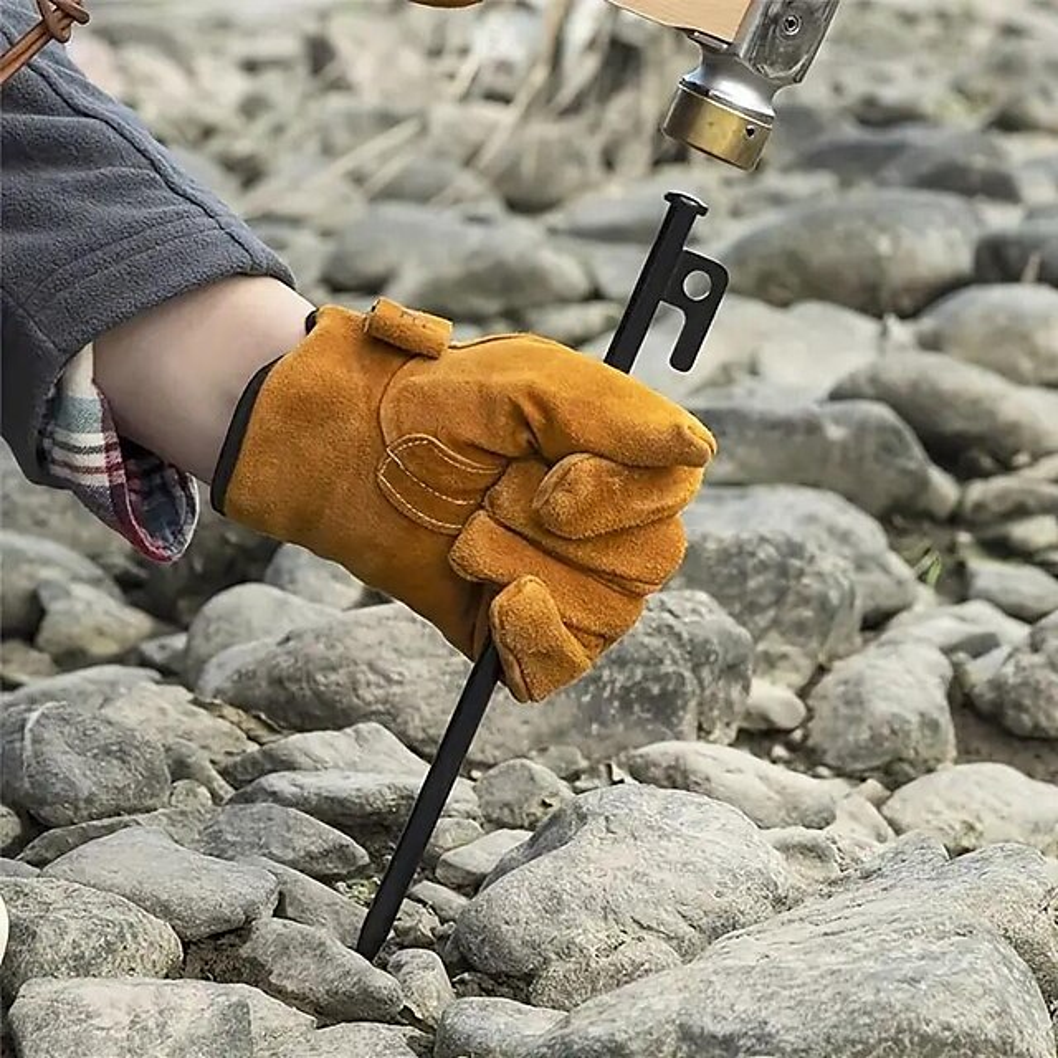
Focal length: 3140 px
Question: How far back from the lens is the yellow leather glove in cm?
Answer: around 109.8 cm

Question: Does the gray stone at (x=432, y=676) fall at a range of less than 200 cm from the camera?
Answer: yes

Question: Report the depth value at point (x=339, y=703). (Unit: cm)
Answer: around 137.5 cm

Question: Tell me: point (x=2, y=291) or point (x=896, y=711), which is nearer the camera?
Answer: point (x=2, y=291)

Question: Estimate depth: the black tent stake. (Unit: cm)
Answer: around 111.0 cm

Question: Give me the direct distance from the gray stone at (x=432, y=676) to the yellow leather glove at (x=471, y=483). (Unit: cm)
Answer: around 29.4 cm

